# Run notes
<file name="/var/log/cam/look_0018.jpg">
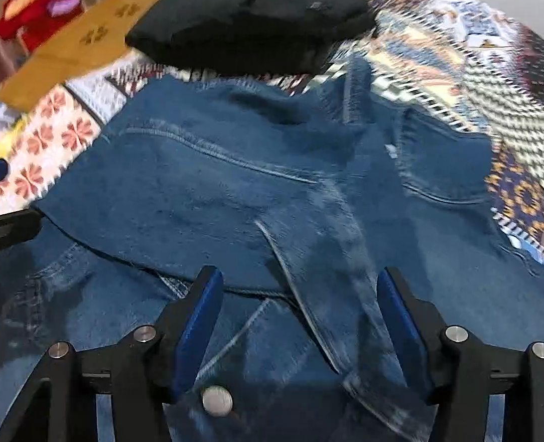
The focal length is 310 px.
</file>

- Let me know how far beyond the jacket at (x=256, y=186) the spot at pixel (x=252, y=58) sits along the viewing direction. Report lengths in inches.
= 3.0
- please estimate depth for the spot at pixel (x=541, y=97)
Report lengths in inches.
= 14.3
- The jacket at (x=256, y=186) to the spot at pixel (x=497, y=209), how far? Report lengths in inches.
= 9.6
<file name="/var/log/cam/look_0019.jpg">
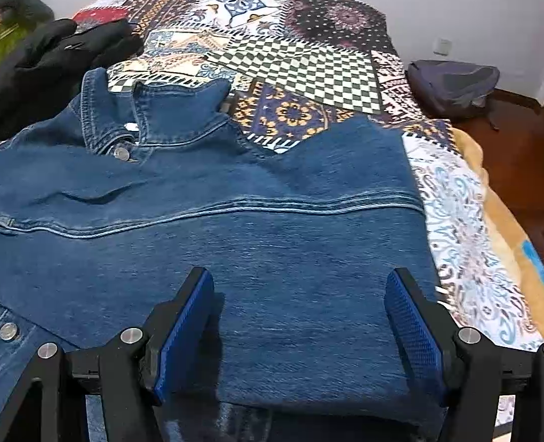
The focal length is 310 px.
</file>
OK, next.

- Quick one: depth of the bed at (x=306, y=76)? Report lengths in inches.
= 17.6
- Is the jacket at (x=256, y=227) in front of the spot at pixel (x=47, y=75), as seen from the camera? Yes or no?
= yes
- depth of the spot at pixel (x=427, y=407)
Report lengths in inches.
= 3.5
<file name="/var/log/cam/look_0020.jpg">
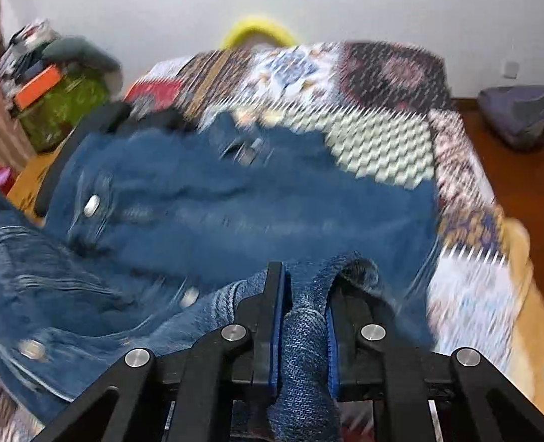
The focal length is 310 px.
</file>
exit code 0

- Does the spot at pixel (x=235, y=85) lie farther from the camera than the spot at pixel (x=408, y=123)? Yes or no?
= yes
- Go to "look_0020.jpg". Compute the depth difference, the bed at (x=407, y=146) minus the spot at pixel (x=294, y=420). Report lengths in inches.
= 15.2
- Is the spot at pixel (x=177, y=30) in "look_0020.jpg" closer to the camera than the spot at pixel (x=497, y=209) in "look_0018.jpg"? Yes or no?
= no
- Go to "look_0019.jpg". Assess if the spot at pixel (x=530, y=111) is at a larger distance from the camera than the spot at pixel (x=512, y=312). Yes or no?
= yes
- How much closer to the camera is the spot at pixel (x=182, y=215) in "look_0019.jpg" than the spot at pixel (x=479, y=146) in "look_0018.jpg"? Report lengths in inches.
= 2.4
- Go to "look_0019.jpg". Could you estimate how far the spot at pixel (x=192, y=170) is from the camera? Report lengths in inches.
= 10.7
